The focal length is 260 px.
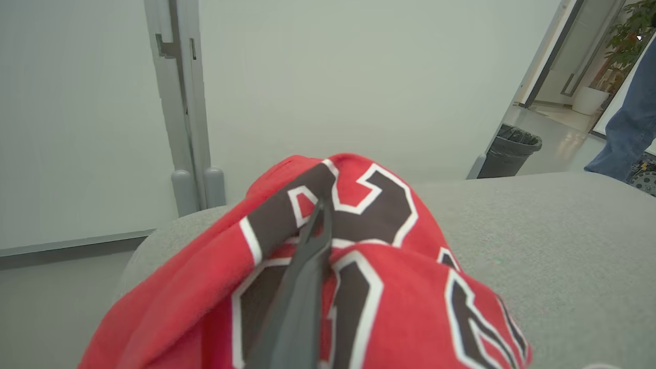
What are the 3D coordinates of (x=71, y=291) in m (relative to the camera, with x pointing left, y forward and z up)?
(0.543, 0.505, -0.226)

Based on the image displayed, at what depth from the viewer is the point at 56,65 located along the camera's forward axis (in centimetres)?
37.2

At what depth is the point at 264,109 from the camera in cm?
54.5

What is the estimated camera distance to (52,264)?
0.542m

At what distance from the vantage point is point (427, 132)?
769 millimetres

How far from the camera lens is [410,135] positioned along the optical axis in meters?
0.750

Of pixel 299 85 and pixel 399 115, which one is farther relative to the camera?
pixel 399 115

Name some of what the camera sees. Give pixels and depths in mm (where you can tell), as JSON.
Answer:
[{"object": "black bin", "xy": [513, 149], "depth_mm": 923}, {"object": "jersey", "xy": [410, 309]}]

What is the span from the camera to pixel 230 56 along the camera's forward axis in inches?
18.33

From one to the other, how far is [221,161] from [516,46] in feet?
2.854

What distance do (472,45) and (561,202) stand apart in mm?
466

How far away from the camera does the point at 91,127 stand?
0.437 m

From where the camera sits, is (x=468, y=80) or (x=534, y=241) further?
(x=468, y=80)

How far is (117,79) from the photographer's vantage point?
417 mm

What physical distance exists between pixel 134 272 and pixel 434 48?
0.723 meters

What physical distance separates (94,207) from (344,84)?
1.988 ft

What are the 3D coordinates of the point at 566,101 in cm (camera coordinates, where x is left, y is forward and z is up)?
(-286.3, 293.2, 99.4)

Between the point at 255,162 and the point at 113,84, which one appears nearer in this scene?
the point at 113,84
